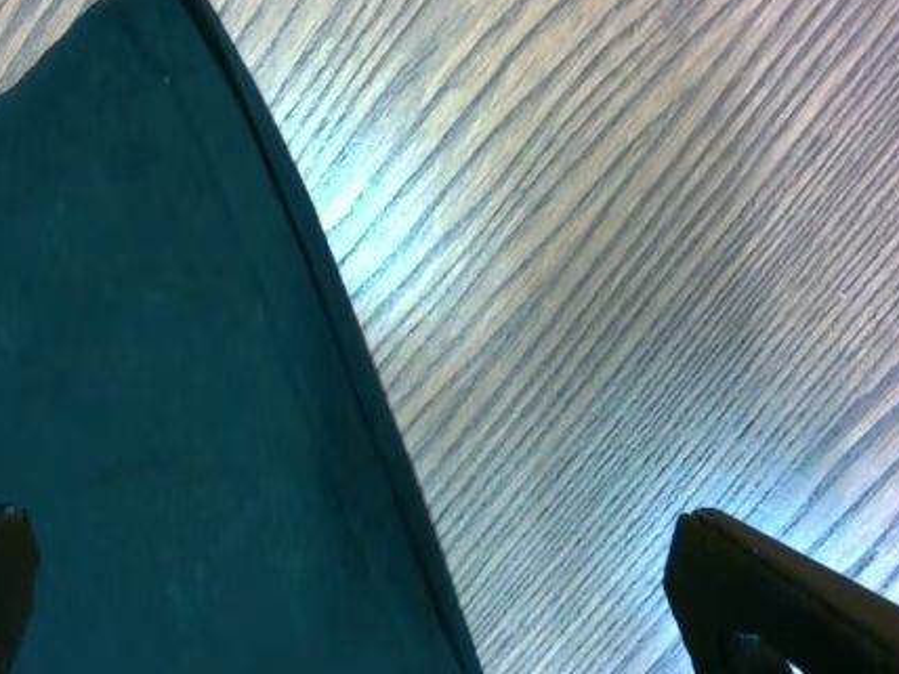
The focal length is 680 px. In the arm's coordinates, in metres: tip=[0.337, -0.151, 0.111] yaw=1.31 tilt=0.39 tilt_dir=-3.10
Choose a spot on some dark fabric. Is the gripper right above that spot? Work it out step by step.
Dark fabric: at (59, 339)
Where the gripper would land: (399, 383)
Offset right in the image ≈ -0.112 m
Offset up in the image ≈ 0.013 m
Image right, in the arm's axes = (cos(yaw), sin(yaw)) = (cos(1.31), sin(1.31)) = (0.258, 0.966)
Image up, in the arm's axes = (-sin(yaw), cos(yaw)) = (-0.966, 0.258)
Move = offset right × image right + offset up × image up = -0.112 × (0.258, 0.966) + 0.013 × (-0.966, 0.258) = (-0.041, -0.105) m
Target = tip + move = (0.337, -0.151) + (-0.041, -0.105) = (0.296, -0.256) m
Distance to move = √((-0.041)² + (-0.105)²) = 0.113 m
Lined up (within 0.02 m)? 0.113 ≥ 0.02, so no
